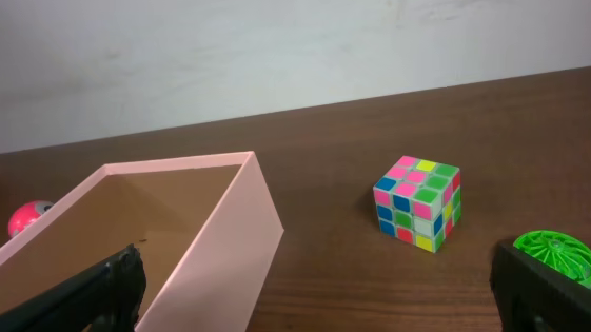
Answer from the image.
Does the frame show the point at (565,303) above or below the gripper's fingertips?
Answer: Below
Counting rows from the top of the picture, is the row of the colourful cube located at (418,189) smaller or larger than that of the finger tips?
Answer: Smaller
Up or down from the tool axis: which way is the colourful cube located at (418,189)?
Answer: Down
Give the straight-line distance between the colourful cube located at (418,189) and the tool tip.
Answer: Approximately 8.4 inches
